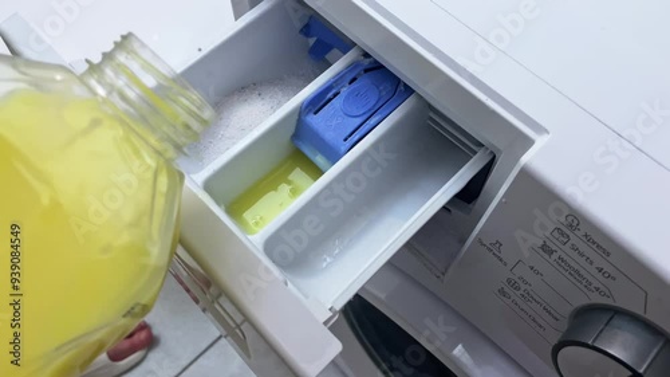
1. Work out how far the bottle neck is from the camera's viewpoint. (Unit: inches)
19.2
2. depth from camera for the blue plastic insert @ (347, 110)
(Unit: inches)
21.6
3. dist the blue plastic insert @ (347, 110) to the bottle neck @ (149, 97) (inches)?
4.3
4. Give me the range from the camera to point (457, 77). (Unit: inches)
19.8
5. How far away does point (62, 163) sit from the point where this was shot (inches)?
18.5
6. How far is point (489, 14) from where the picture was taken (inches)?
20.1
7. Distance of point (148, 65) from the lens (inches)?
19.4
